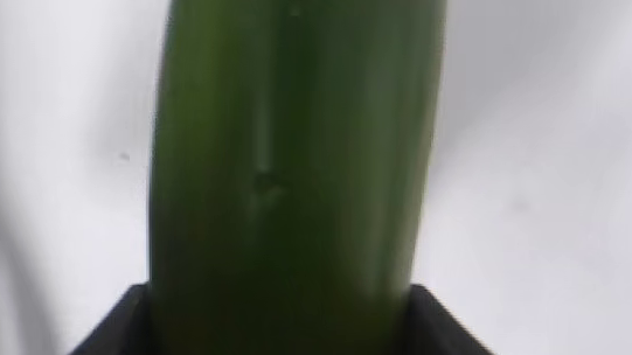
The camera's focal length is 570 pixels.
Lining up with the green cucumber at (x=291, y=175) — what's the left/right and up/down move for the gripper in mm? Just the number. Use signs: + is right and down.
(+2, -41)

